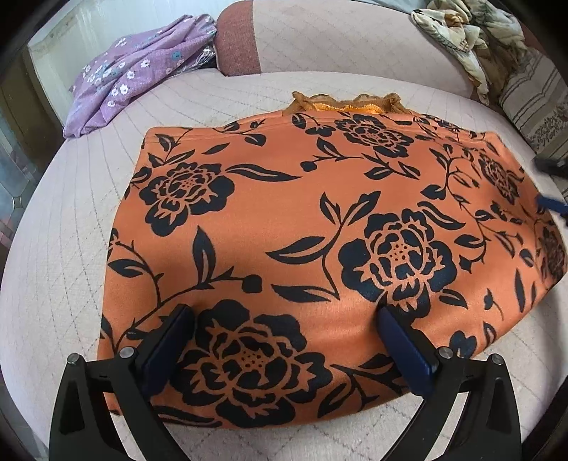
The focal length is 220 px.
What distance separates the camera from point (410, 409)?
85 mm

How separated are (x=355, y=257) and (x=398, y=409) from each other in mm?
98

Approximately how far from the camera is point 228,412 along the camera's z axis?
0.078 m

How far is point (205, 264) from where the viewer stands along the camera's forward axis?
11.7 cm

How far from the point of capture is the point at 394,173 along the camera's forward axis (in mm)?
145

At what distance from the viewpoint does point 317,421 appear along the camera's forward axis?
0.078m

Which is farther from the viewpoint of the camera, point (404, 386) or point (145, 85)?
point (145, 85)

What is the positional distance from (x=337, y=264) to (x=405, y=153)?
0.130m

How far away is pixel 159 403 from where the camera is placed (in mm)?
75

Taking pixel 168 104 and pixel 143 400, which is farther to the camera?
pixel 168 104

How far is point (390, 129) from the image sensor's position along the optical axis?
0.187 m

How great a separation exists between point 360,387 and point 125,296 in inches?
5.54

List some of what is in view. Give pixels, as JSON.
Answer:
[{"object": "crumpled patterned cloth", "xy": [468, 32]}, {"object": "striped pillow", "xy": [533, 95]}, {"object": "round pale cushion", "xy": [53, 277]}, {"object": "purple flowered cloth", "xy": [138, 71]}]

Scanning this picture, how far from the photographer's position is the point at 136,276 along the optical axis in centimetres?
11.2

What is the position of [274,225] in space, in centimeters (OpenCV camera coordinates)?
(-0.6, -1.0, 12.6)

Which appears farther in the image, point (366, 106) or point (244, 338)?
point (366, 106)

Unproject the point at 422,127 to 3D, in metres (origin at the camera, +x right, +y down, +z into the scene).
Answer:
(0.165, -0.139, 0.195)

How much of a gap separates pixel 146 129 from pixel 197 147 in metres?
0.181
